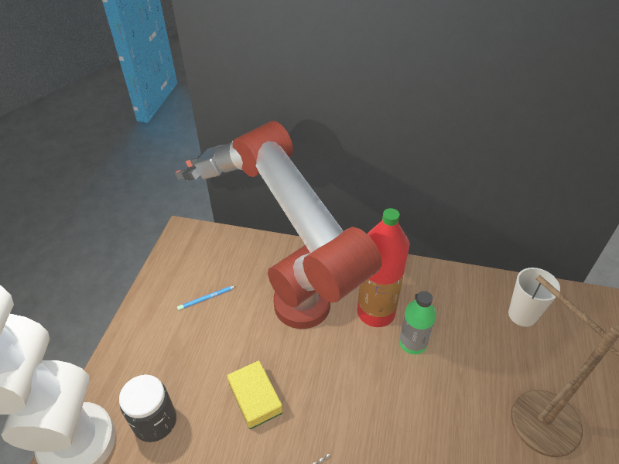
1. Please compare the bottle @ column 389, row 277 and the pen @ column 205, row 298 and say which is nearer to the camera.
The bottle
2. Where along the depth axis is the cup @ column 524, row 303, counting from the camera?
905 mm
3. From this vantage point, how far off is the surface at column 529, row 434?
993 mm
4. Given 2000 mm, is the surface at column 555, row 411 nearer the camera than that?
Yes
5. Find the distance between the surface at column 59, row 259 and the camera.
2132 mm
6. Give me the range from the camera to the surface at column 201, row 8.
1246 mm
